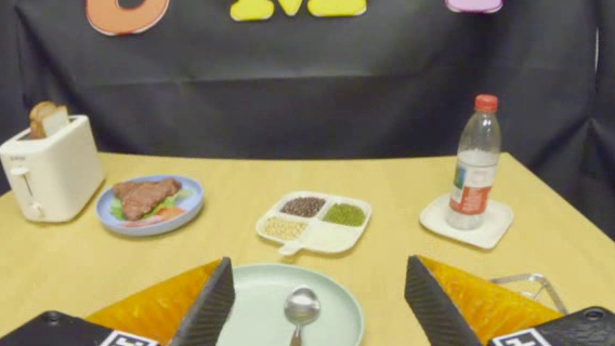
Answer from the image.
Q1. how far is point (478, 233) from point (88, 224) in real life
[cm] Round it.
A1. 62 cm

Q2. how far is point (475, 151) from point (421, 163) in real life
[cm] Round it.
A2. 31 cm

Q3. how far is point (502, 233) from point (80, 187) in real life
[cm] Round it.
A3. 70 cm

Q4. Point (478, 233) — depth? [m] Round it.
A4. 0.47 m

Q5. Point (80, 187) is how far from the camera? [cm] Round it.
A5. 54 cm

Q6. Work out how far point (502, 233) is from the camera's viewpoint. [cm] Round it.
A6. 46 cm

